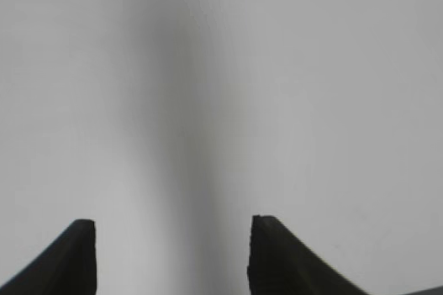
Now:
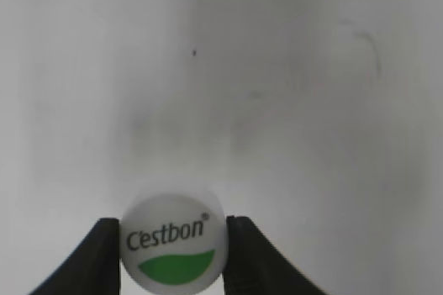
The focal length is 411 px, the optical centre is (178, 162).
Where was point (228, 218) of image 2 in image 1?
on the gripper
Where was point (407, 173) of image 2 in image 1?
[133, 87]
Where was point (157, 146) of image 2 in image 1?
[26, 92]
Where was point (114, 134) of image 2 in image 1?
[6, 90]
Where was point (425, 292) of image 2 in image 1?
[153, 137]
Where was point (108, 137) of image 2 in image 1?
[4, 91]
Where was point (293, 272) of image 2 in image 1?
on the gripper
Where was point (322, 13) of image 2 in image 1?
[84, 27]
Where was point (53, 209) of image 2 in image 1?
out of view
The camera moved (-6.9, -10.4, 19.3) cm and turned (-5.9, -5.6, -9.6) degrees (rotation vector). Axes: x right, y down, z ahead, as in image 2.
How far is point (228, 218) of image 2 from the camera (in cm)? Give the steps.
Same point in image 1: it moves with the camera, so can't triangulate
Depth by eye: about 11.6 cm
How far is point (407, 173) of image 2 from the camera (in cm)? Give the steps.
Same point in image 1: (133, 87)
Lens distortion: small
Corrected for the turn = (133, 87) rotated by (5.9, 5.6, 9.6) degrees = (190, 40)
Disparity in x = 190 - 407 = -217 px
Pixels from centre = 190 - 178 = 12 px
Depth = (focal length * move right - pixels from centre * move ahead) / disparity = (411 * (-6.9) - 12 * 19.3) / (-217) = (-2835.9 - 231.6) / (-217) = -3067.5 / (-217) = 14.1 cm
